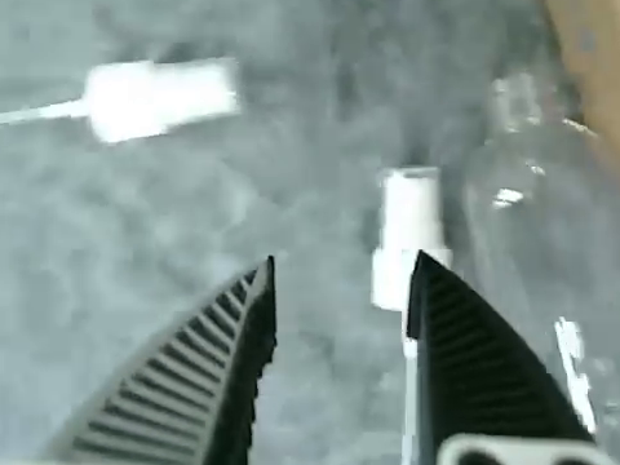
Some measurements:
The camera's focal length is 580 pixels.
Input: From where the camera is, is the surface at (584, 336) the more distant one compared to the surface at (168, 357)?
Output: Yep
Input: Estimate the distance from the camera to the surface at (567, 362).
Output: It's 7.2 in away.
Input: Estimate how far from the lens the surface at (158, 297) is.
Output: Roughly 7.8 in.
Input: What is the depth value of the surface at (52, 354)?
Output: Roughly 8.3 in from the viewpoint.
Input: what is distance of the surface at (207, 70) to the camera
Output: Approximately 6.9 in.
